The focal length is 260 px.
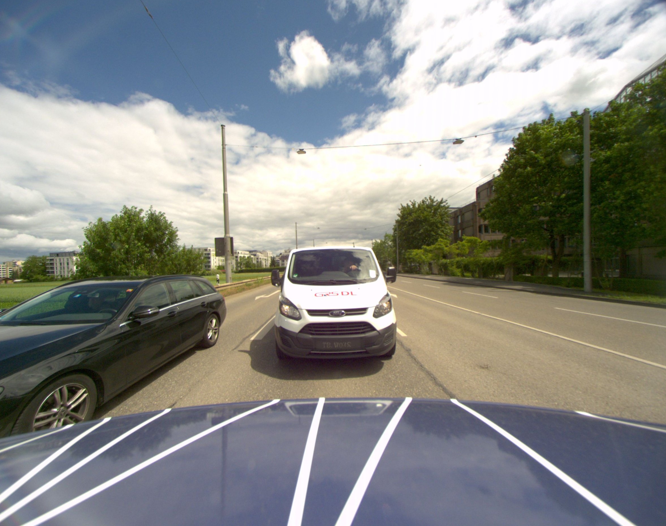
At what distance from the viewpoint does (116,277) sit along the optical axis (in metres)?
7.36

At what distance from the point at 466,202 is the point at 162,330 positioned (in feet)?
193

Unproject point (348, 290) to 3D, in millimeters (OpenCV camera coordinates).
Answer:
(244, 450, 4146)

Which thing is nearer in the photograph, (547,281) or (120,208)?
(120,208)

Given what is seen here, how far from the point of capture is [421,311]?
9.27 metres

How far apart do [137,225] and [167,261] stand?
1.62m

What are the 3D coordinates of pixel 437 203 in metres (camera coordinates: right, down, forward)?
(19.25, -10.93, 48.77)

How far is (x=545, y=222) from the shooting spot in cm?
1853

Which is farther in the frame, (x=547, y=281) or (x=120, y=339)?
(x=547, y=281)

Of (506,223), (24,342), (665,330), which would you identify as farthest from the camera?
(506,223)

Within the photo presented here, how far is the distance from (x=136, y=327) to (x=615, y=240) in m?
22.2

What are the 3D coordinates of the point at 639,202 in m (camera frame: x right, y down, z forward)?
(13.80, -2.72, 12.24)

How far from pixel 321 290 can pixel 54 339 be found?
3.17 m

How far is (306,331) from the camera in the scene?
3.38 m

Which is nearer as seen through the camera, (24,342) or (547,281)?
(24,342)

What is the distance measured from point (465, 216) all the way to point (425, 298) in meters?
47.0

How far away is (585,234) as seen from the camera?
578 inches

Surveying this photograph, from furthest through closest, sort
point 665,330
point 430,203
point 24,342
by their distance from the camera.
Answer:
1. point 430,203
2. point 665,330
3. point 24,342

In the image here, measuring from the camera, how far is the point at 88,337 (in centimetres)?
273

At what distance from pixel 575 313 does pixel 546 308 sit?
1010 millimetres

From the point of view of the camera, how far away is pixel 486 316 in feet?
27.1

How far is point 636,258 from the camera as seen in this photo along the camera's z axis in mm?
23178

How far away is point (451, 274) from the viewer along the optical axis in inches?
1225
